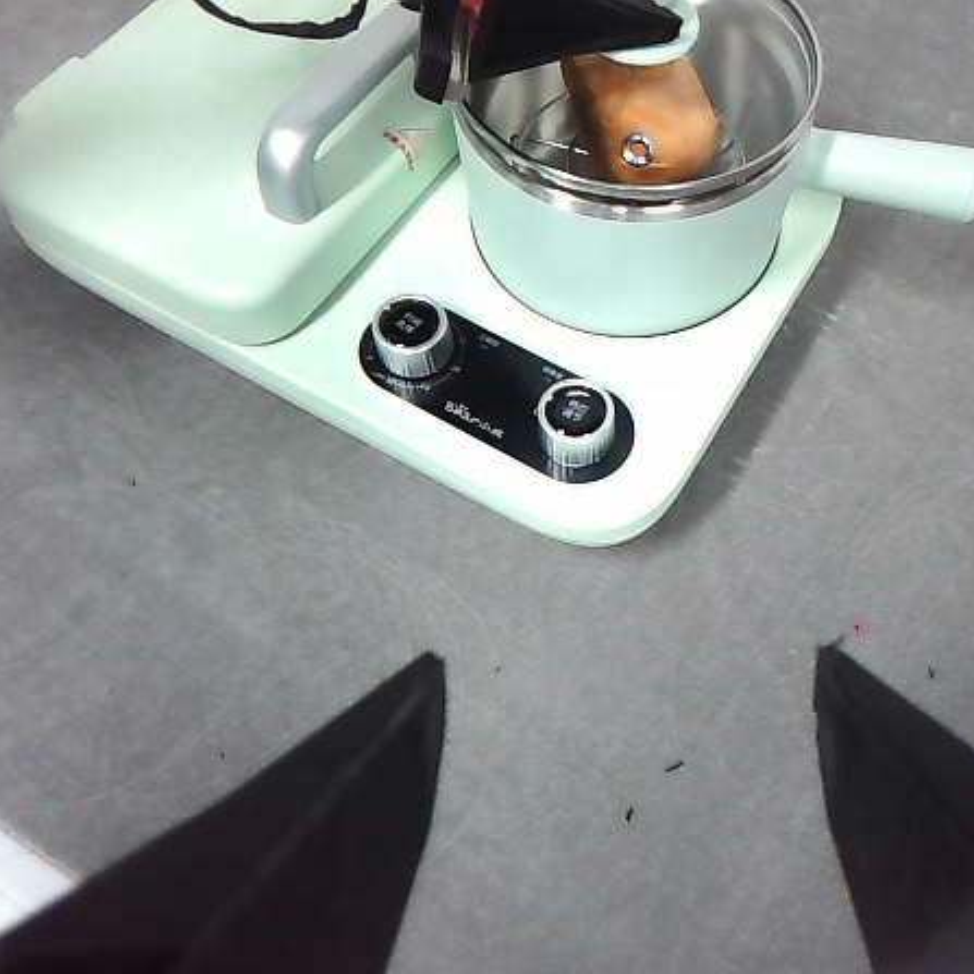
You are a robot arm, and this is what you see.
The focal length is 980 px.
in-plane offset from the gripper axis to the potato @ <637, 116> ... right: 0.004 meters, up: 0.053 meters
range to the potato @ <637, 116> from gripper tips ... 0.335 meters
